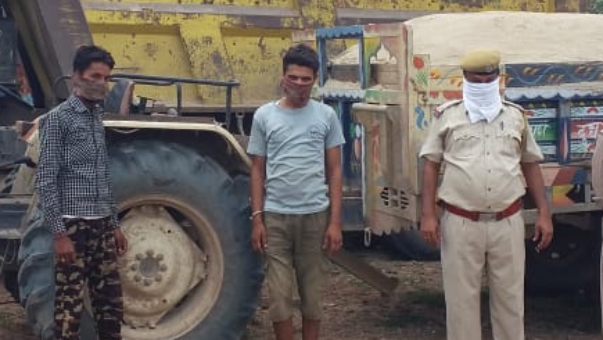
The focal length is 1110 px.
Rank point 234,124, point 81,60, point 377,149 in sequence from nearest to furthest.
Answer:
1. point 81,60
2. point 377,149
3. point 234,124

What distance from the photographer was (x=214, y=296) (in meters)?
5.34

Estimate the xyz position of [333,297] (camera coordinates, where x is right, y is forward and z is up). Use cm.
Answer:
(21, 729, -83)

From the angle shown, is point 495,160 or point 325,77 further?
point 325,77

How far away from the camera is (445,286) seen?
16.9ft

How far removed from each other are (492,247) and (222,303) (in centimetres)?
130

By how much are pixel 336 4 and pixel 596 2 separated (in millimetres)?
9689

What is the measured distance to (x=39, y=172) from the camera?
4.78m

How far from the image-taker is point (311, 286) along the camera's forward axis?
17.2 ft

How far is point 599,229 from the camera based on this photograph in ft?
20.4

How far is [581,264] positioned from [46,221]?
3524mm

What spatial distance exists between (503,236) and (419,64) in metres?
0.94

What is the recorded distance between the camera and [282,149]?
5114mm

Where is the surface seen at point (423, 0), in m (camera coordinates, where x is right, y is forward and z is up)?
(0.85, 7.78, 1.18)

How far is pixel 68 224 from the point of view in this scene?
15.9 feet

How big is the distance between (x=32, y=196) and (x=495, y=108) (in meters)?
2.24

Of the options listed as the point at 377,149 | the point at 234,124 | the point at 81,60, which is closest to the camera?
the point at 81,60

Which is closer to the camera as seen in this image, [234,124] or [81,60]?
[81,60]

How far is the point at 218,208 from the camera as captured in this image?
17.4 feet

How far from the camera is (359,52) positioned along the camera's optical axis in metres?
5.92

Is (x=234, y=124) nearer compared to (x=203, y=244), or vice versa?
(x=203, y=244)

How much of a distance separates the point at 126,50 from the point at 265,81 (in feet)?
3.15

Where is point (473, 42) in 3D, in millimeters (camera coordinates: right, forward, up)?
(897, 5836, 668)
